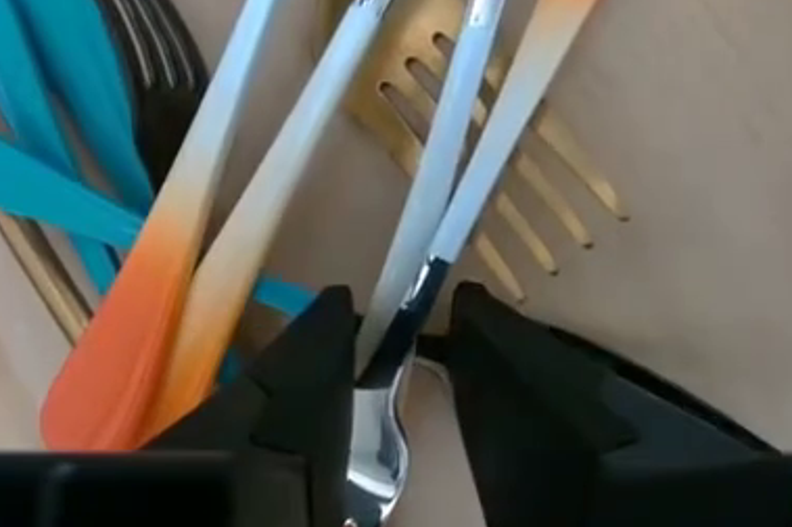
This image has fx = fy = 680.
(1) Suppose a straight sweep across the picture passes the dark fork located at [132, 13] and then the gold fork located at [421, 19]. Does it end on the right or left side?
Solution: right
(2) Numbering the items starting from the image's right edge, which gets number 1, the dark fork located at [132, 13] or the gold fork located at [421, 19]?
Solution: the gold fork
